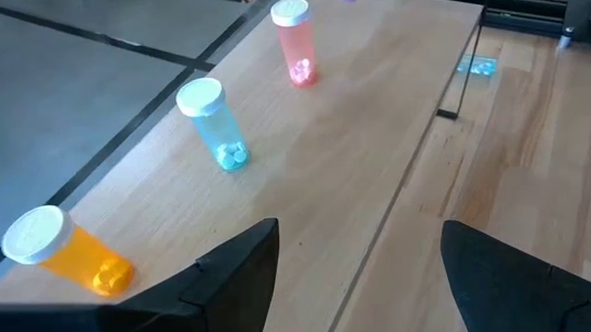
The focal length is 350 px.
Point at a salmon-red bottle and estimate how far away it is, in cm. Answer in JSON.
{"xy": [290, 13], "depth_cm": 24.4}
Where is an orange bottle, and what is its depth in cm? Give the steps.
Pixel: (47, 242)
Endpoints: (12, 225), (133, 272)
Span in the image = sqrt((133 - 12)^2 + (272 - 225)^2) = 130 px
True span: about 6.3 cm
Distance from the camera = focal length * true span / span in the image = 350 * 6.3 / 130 = 17.0 cm
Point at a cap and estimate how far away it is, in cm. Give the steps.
Pixel: (200, 97)
Endpoints: (179, 108), (222, 87)
Span in the image = sqrt((222 - 179)^2 + (108 - 87)^2) = 48 px
True span: about 2.7 cm
Distance from the camera = focal length * true span / span in the image = 350 * 2.7 / 48 = 19.7 cm
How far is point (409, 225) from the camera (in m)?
0.369
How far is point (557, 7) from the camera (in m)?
0.532
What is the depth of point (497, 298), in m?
0.077
